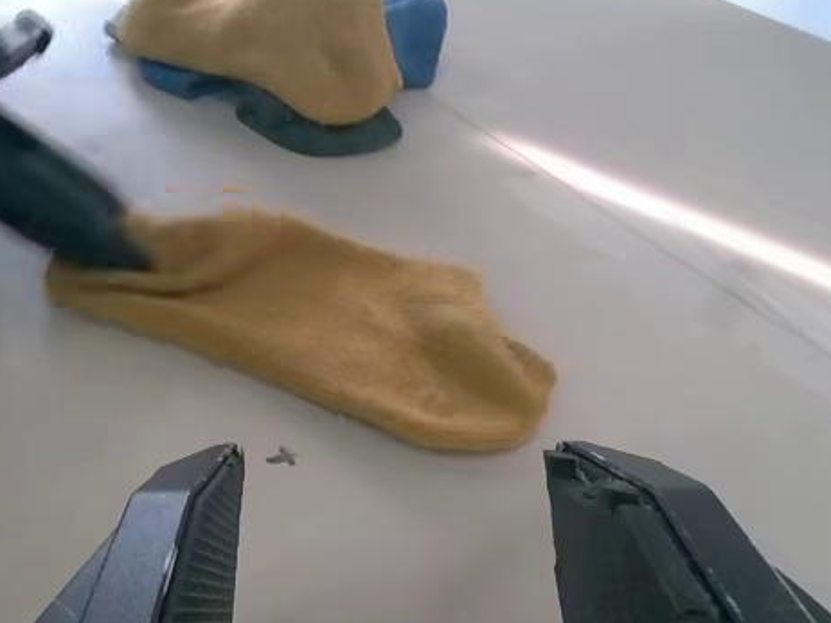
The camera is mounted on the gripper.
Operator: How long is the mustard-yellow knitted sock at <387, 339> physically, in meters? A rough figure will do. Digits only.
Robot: 0.15
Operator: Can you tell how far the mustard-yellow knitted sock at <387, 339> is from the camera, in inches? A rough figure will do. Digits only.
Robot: 9
